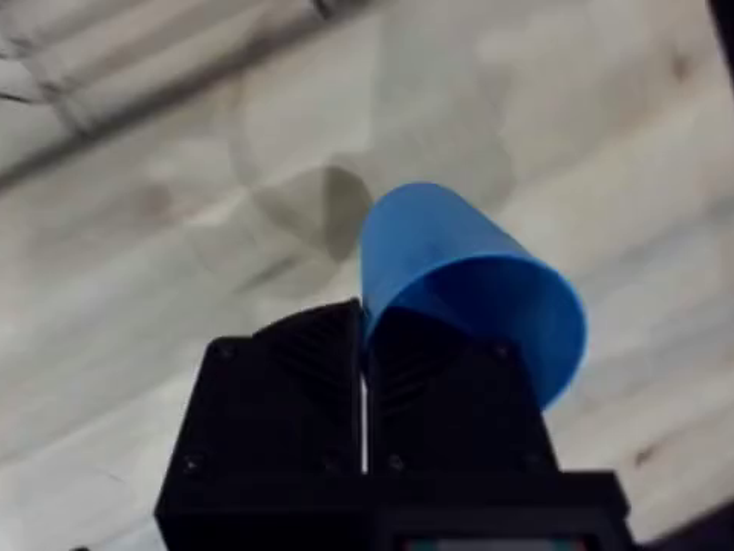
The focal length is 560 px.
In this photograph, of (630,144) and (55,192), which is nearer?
(55,192)

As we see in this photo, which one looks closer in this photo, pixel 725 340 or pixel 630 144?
pixel 630 144

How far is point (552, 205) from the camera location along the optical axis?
1.283 feet

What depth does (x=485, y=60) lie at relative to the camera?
14.17 inches

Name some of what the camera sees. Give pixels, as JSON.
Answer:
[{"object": "bright-blue cup", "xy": [465, 291]}]

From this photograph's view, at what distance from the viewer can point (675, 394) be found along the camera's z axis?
441mm

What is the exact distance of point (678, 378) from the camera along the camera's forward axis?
17.23 inches

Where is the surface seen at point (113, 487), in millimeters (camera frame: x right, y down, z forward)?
(-184, 154, 404)

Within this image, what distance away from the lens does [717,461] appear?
18.14 inches

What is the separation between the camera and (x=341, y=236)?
1.243 feet

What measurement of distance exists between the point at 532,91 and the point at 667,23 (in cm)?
9.8

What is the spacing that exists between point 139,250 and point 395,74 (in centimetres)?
20.2

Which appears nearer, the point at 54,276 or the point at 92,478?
the point at 54,276

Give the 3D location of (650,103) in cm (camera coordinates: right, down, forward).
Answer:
(19.2, -11.7, 38.1)

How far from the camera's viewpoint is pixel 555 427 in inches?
17.15

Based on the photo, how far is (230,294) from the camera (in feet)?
1.247

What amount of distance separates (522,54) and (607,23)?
0.195 ft

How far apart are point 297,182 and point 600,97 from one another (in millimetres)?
210
